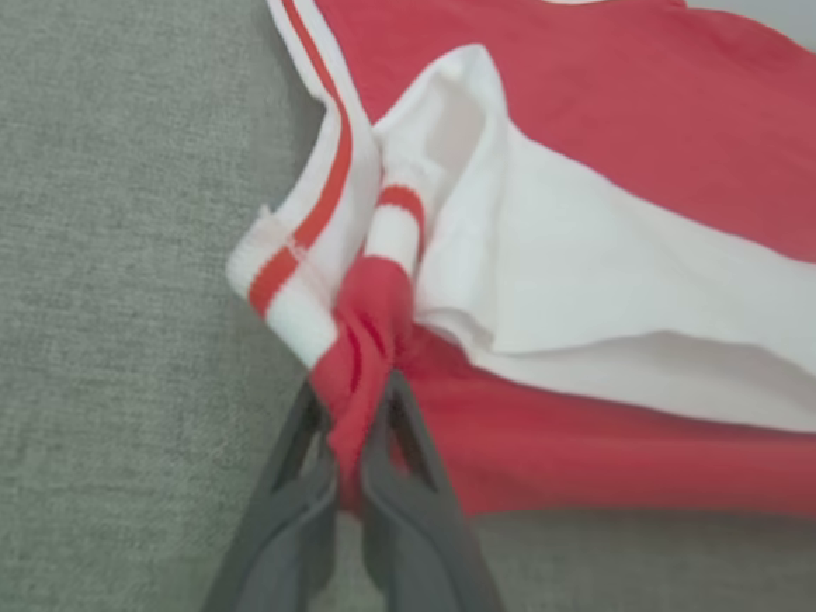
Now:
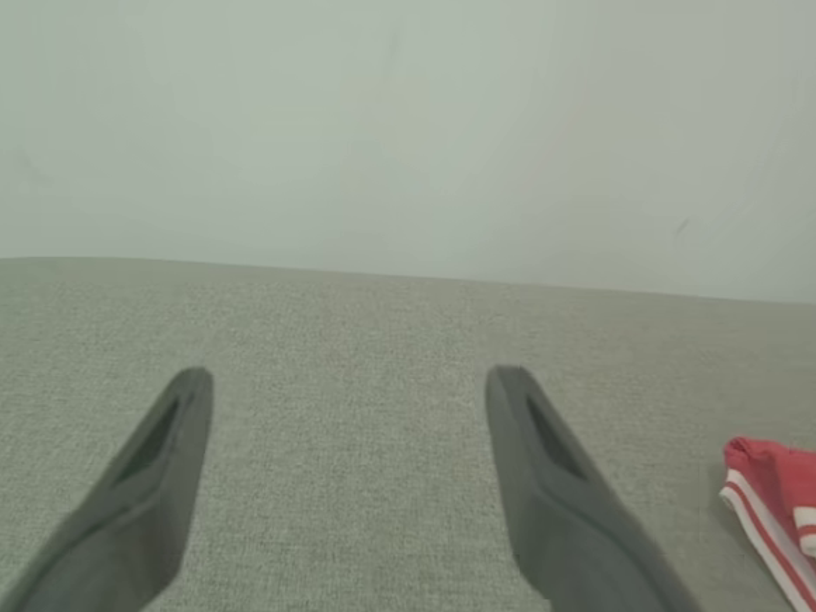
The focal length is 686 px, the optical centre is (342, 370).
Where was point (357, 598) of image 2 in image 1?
[103, 198]
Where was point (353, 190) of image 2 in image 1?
out of view
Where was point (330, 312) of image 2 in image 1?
out of view
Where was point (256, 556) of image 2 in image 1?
out of view
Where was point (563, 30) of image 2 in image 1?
out of view
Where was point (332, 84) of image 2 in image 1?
out of view
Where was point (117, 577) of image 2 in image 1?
on the gripper
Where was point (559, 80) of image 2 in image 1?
out of view
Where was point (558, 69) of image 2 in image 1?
out of view
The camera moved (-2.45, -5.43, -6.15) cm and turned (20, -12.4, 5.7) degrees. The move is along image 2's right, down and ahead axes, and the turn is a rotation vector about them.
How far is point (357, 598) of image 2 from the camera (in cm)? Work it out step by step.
Same point in image 1: (103, 198)
Lens distortion: small
Corrected for the turn = (103, 198) rotated by (-20, 12.4, -5.7) degrees = (261, 460)
Disparity in y = 460 - 598 = -138 px
Pixels from centre = 460 - 370 = 90 px
Depth = (focal length · move down - pixels from centre · move ahead) / disparity = (686 · (-5.43) - 90 · (-6.15)) / (-138) = (-3724.98 - (-553.5)) / (-138) = -3171.48 / (-138) = 23.0 cm
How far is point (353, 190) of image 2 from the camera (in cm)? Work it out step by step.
Same point in image 1: out of view, so can't triangulate
Estimated depth ≈ 60.9 cm
